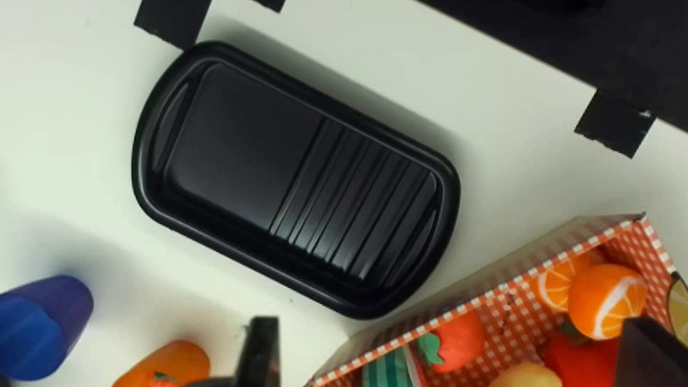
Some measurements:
Between the black tray near x=274, y=173 and the blue cup near x=32, y=319, which is wider in real life?
Answer:
The black tray.
In the picture, is the blue cup near x=32, y=319 further left or further right than the black tray near x=274, y=173?
Answer:
Left.
To reach the blue cup near x=32, y=319, which vertical direction in the picture must the black tray near x=274, y=173 travel?
Answer:
Down.
